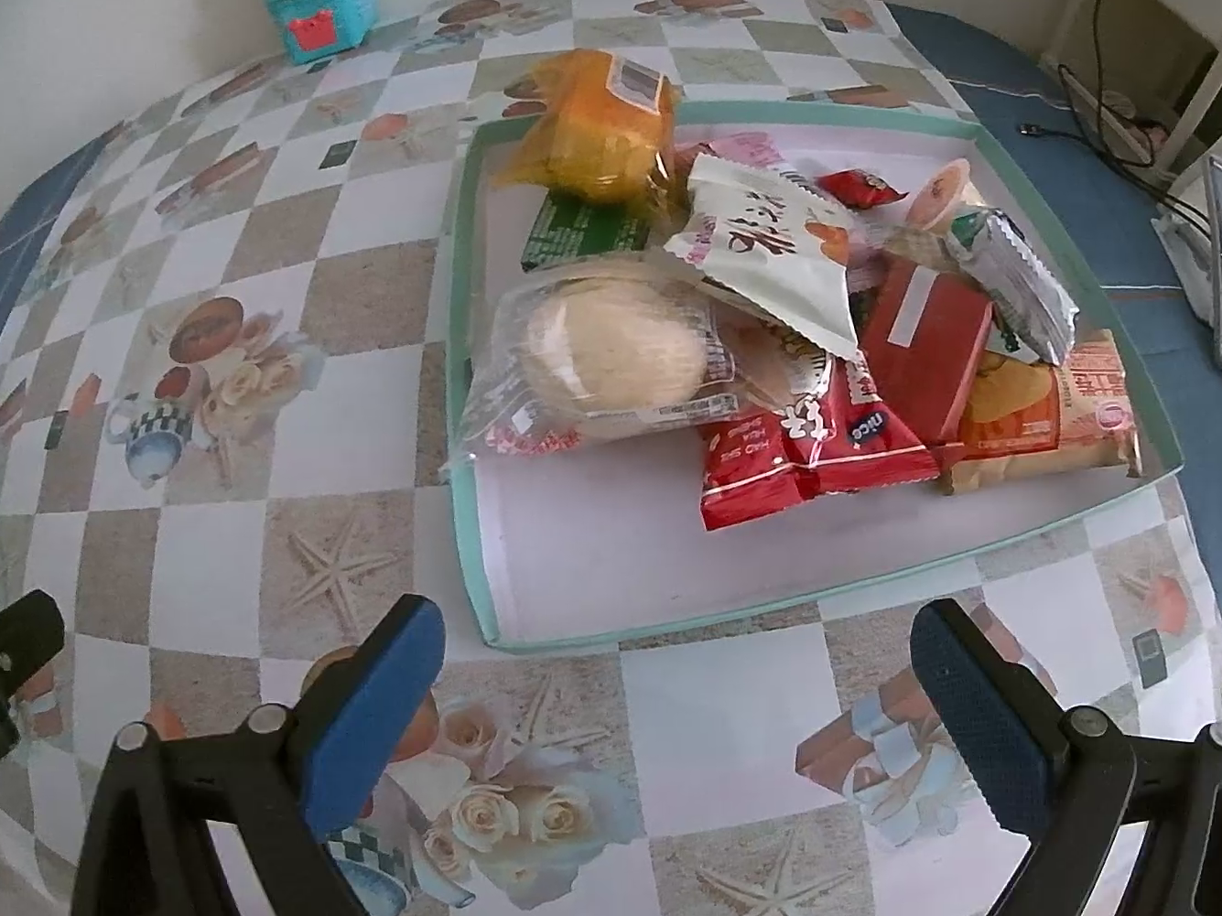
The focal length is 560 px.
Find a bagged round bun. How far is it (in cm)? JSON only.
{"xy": [609, 345], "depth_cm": 14.5}
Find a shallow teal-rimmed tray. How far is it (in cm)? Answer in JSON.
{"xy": [720, 113], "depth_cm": 24.8}
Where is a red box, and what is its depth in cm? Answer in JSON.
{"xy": [929, 324], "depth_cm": 17.1}
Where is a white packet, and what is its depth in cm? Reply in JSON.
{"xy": [762, 237], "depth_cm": 15.1}
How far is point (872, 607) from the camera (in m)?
0.172
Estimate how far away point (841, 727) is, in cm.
15.3
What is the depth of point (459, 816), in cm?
13.4
